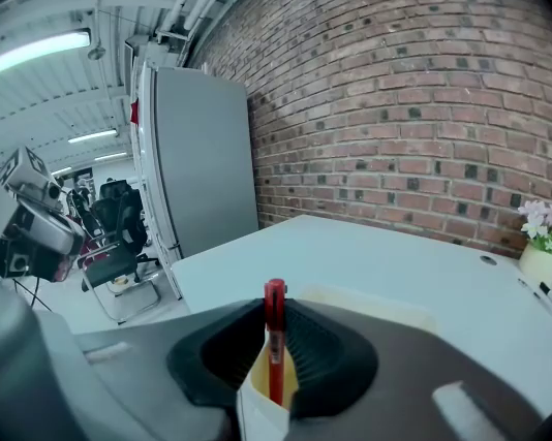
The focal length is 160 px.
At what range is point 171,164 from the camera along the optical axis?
0.579m

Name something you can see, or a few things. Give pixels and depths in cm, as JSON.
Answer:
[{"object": "red pen", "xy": [273, 342], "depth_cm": 9.4}]

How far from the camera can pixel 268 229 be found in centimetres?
60.3

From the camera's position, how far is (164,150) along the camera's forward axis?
1.789 ft

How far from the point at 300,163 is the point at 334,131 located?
0.220 m

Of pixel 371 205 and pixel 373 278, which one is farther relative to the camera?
pixel 371 205

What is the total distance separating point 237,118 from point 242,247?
717 mm

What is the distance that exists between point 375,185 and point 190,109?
853 millimetres

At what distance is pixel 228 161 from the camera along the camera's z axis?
2.559ft

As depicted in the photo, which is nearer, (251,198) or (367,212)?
(367,212)

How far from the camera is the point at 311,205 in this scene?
750 mm

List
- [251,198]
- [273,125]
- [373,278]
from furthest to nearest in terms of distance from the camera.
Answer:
[251,198] → [273,125] → [373,278]

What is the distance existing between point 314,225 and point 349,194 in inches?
7.62

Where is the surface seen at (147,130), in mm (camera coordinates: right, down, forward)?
(-525, -372, 477)

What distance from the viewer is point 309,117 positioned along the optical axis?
62.1 cm

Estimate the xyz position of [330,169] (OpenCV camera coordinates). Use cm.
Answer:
(23.2, -21.6, 63.1)

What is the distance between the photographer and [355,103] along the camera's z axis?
1.547ft

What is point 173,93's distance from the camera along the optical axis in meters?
0.501
